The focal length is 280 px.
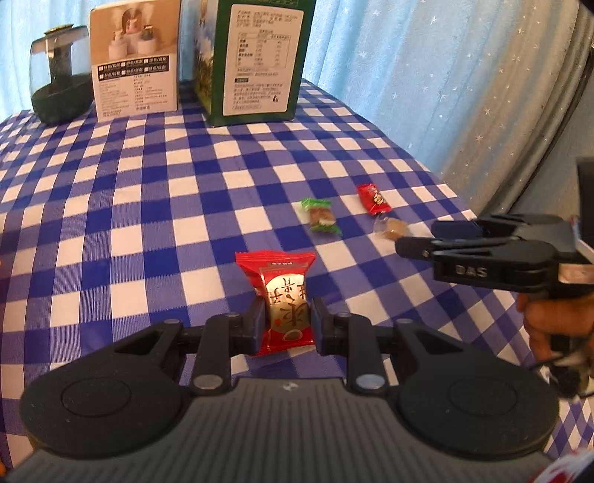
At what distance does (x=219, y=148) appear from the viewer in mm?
305

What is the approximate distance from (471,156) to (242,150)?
100.1 centimetres

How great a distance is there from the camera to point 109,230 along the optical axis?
201mm

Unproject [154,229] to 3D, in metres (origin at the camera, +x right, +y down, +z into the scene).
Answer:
(-0.113, -0.004, 0.213)

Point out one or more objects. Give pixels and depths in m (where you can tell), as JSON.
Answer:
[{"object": "small red candy", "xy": [373, 199], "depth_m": 0.274}, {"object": "beige box", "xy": [136, 60], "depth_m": 0.287}, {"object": "dark glass jar", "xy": [61, 78]}, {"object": "green box", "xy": [256, 60], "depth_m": 0.296}, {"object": "green-wrapped candy", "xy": [321, 216], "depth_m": 0.244}]

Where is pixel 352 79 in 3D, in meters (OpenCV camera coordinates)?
(0.171, -0.422, 0.657)

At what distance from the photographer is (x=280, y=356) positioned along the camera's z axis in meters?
0.17

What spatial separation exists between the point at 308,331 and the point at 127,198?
0.20m

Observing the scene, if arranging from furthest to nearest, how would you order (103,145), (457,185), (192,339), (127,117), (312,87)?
(457,185)
(312,87)
(127,117)
(103,145)
(192,339)

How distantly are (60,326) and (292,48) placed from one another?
386 mm

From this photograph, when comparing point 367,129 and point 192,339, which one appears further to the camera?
point 367,129

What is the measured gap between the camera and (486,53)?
57.3cm

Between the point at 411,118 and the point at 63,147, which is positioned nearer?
the point at 63,147

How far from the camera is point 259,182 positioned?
10.88 inches

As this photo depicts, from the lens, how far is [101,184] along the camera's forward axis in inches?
9.25

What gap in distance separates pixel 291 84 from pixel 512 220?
317 mm

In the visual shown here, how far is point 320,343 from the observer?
0.10 metres

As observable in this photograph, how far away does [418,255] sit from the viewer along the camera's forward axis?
205mm
